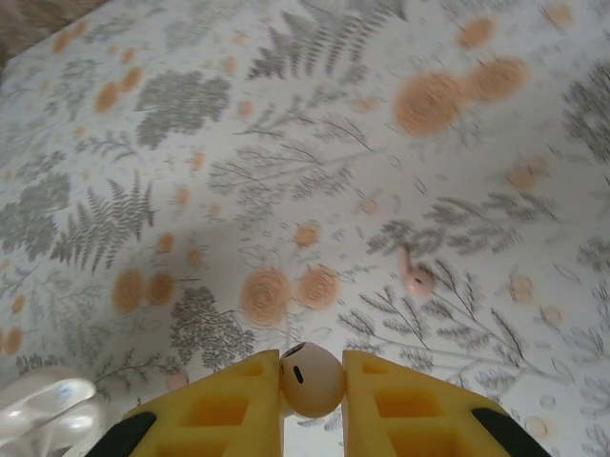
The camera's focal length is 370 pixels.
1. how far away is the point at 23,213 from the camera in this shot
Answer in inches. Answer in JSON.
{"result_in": 17.8}
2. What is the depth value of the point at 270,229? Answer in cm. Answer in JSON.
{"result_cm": 27.9}
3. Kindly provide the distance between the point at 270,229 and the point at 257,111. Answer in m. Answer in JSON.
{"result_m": 0.107}
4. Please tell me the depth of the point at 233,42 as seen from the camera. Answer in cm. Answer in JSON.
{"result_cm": 35.0}
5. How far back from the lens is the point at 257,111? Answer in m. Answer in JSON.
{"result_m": 0.314}
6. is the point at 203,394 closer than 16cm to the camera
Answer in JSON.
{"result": true}
